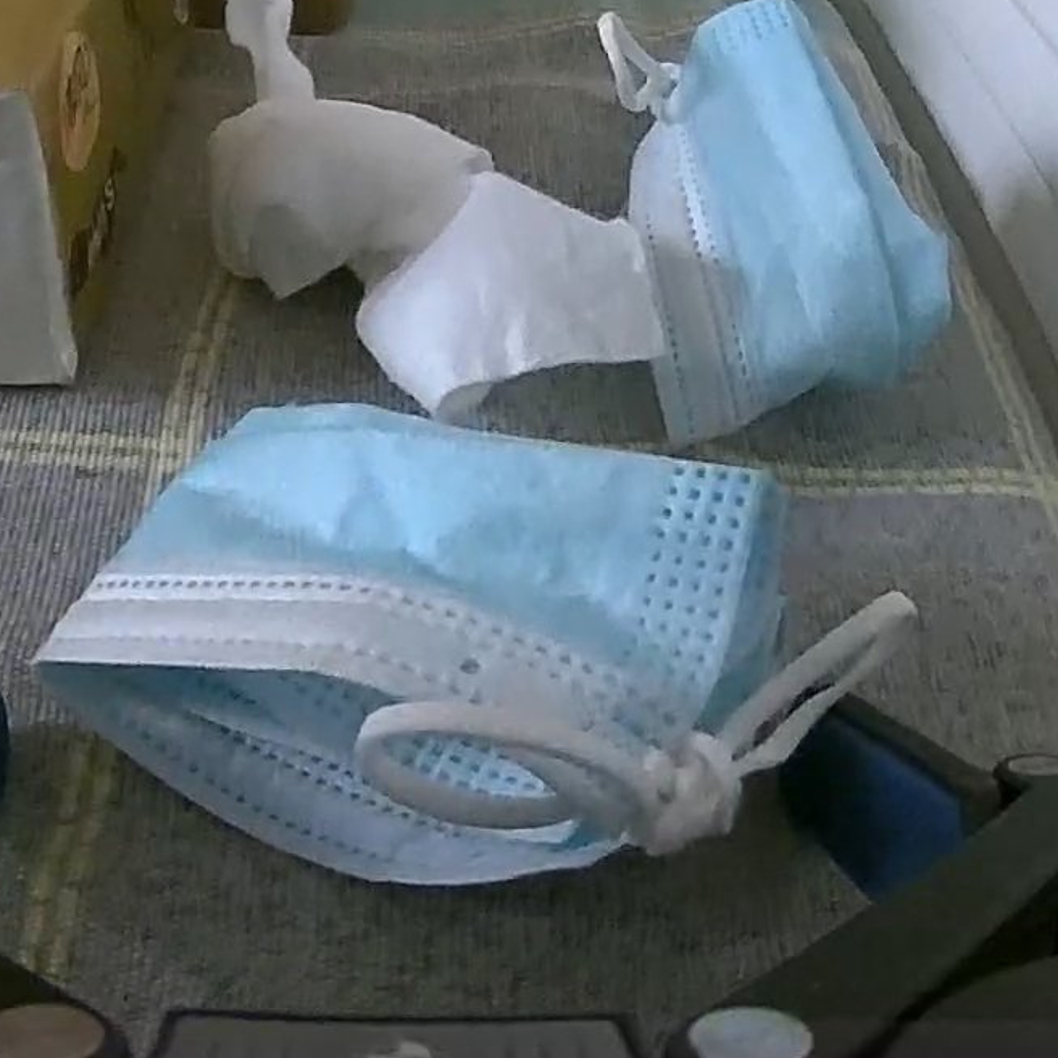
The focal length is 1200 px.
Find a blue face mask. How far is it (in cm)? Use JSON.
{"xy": [408, 647], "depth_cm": 11.8}
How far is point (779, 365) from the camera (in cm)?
17.8
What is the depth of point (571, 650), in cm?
11.6
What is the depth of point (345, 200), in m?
0.20
